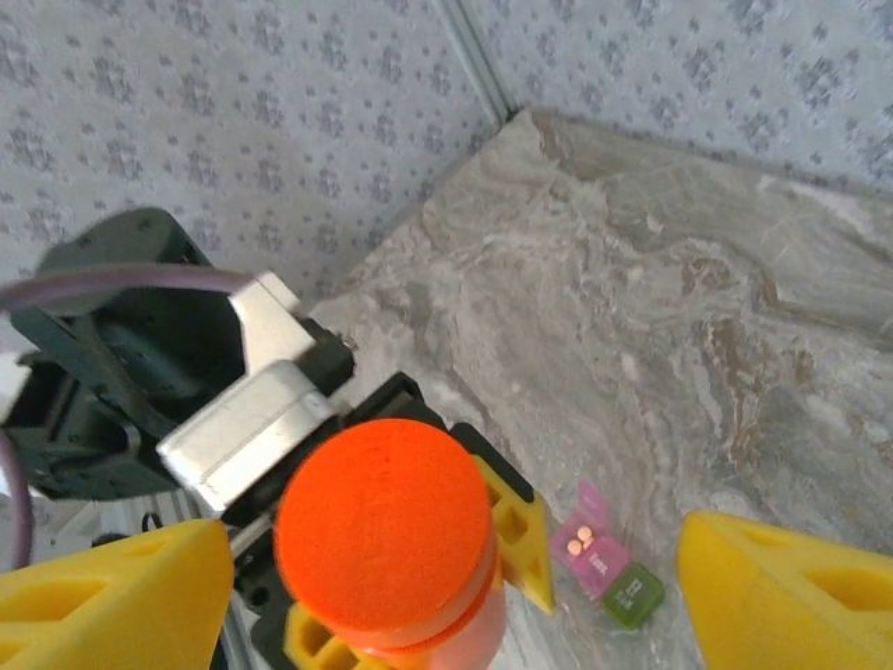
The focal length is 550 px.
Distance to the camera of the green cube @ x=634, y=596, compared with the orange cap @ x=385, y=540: farther.
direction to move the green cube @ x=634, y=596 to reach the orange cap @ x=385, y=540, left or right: left
